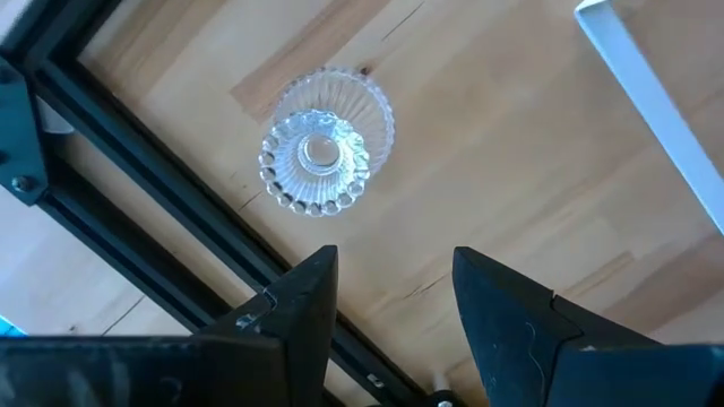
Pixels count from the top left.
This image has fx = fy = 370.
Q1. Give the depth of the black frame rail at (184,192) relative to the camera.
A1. 214mm

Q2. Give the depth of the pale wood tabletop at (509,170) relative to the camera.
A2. 218mm

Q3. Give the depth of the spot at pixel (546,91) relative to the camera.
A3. 203mm

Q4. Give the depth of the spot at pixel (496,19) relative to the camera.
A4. 193mm

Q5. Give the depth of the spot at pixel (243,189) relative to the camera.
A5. 226mm

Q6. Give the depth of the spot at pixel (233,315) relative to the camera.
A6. 67mm

